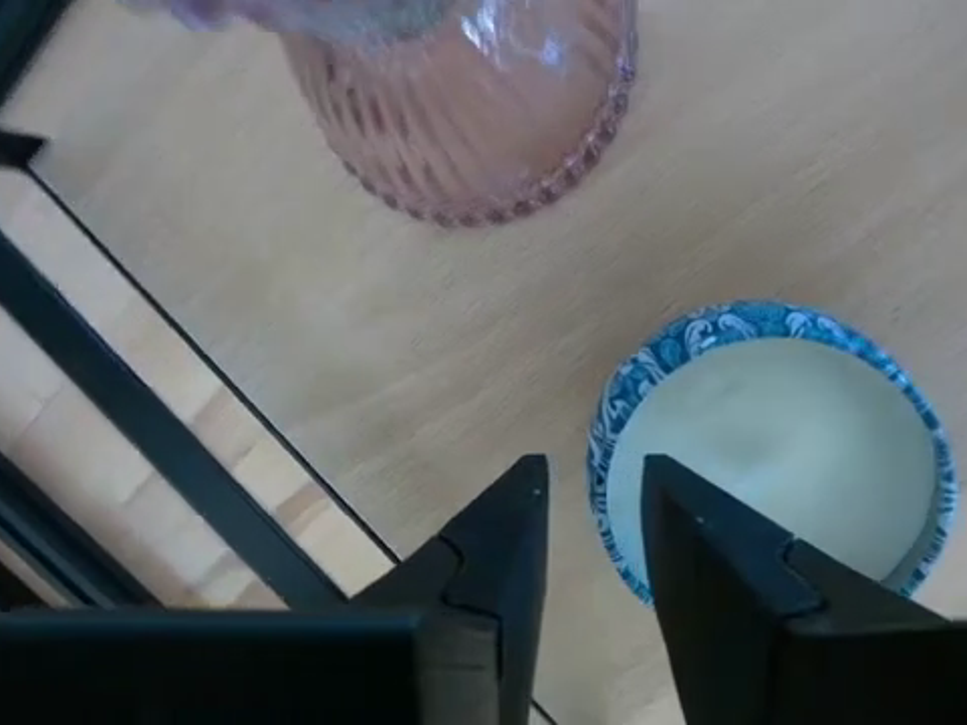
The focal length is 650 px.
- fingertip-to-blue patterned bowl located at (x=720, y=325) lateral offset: Right by 2 centimetres
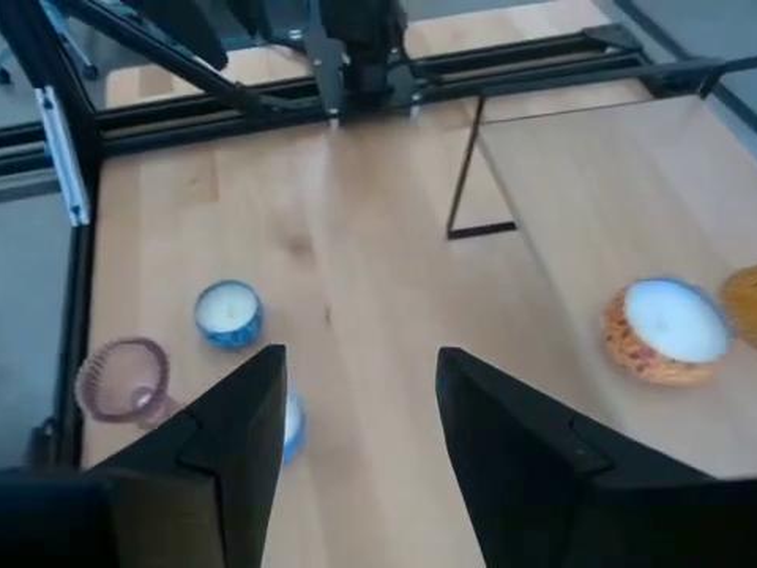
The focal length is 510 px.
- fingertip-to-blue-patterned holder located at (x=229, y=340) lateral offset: Left by 9 centimetres
